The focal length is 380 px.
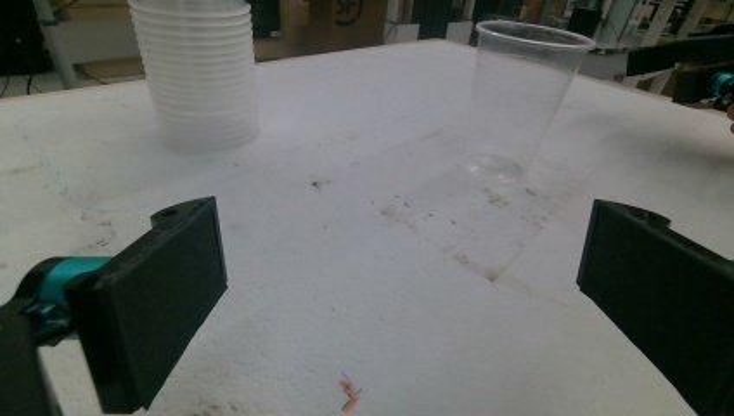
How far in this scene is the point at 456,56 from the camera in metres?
0.577

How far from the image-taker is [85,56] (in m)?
1.463

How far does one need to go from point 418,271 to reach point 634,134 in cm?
32.6

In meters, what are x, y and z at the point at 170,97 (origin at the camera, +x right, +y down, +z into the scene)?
(-0.125, -0.070, 0.238)

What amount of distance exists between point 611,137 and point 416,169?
22.3cm

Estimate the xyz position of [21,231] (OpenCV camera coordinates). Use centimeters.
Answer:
(-17.0, 1.2, 18.3)

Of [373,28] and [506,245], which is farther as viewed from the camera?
[373,28]

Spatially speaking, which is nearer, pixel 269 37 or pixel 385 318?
pixel 385 318

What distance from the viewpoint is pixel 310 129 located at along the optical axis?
0.309 metres

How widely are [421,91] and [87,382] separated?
1.254ft

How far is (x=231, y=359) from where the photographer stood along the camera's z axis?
138 millimetres

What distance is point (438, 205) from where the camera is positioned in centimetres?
23.4

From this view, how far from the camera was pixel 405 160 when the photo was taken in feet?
0.921

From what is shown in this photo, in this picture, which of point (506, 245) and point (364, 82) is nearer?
point (506, 245)

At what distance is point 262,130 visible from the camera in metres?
0.299

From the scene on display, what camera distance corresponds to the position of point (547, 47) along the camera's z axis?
0.203 meters

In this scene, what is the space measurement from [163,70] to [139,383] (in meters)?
0.219
